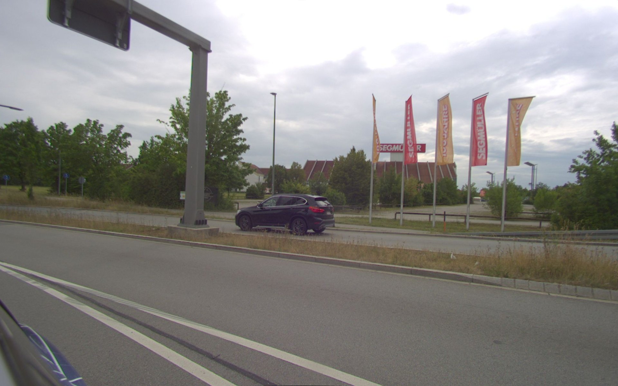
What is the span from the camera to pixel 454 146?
19270 millimetres

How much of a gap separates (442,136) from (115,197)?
1195 inches

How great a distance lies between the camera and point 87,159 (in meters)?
33.1

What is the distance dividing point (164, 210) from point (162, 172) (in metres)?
6.25

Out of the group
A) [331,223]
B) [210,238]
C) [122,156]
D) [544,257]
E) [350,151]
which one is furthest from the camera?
[350,151]

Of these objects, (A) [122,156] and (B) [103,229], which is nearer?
(B) [103,229]

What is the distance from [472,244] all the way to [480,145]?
11626mm

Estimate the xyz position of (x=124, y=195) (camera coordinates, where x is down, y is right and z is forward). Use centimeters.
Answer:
(29, -1726, 3084)

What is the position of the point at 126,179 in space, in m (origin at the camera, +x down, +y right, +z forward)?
(-1.36, -19.36, 35.03)

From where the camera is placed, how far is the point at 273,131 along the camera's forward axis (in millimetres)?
21860

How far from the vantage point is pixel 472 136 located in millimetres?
19985

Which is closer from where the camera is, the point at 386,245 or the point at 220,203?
the point at 386,245

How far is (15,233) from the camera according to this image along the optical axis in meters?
12.9

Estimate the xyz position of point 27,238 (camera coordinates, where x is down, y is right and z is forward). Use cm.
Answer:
(161, -979, 1136)

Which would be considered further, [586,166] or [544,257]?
[586,166]

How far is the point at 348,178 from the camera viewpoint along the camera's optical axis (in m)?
44.0

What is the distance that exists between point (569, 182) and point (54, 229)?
105 ft

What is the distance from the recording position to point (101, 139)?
120 feet

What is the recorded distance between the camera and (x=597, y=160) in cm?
2264

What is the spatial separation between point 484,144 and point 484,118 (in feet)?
4.74

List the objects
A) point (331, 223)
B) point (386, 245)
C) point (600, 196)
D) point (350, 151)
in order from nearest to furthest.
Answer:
1. point (386, 245)
2. point (331, 223)
3. point (600, 196)
4. point (350, 151)

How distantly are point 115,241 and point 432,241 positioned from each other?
10.3 meters

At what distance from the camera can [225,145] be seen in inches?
1019
